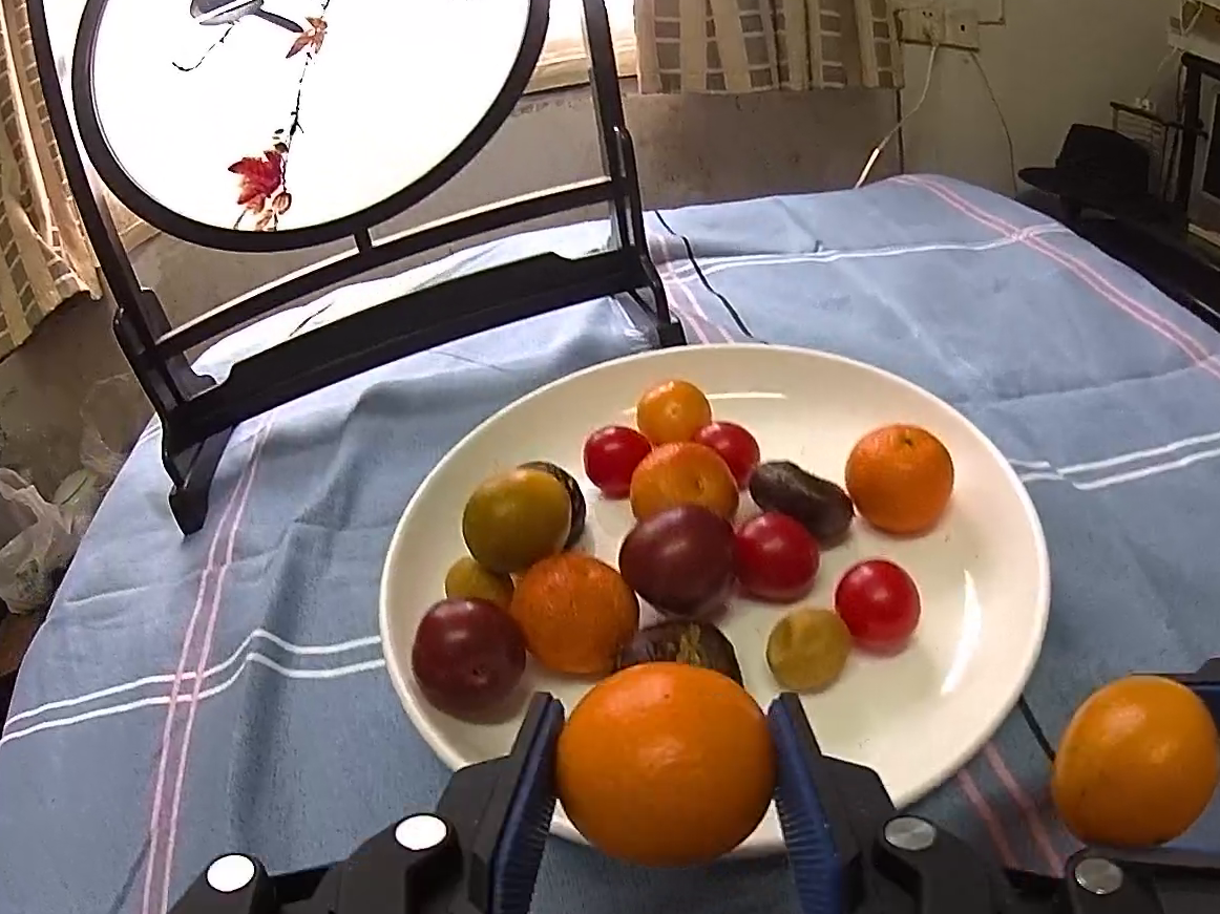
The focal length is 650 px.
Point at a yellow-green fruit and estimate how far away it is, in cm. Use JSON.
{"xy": [517, 518], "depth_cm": 22.2}
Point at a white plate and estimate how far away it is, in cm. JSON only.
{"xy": [913, 717], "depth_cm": 19.7}
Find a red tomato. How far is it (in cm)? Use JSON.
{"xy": [879, 603], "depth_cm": 20.6}
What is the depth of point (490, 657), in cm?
19.6
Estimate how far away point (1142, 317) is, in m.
0.373
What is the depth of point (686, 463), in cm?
24.9
